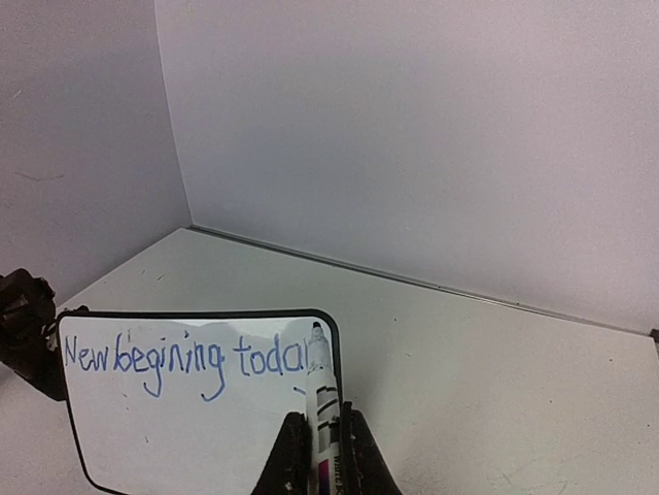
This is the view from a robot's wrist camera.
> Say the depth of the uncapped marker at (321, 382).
9.9 cm
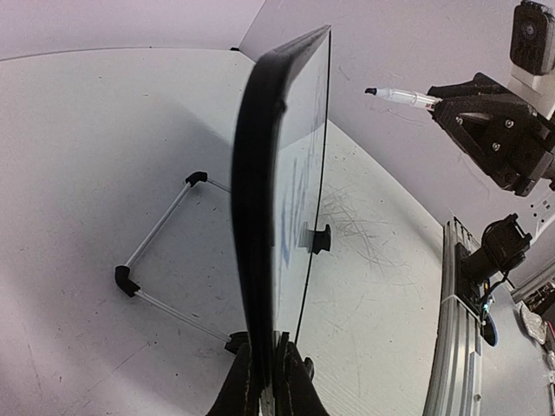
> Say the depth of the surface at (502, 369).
35.9 cm
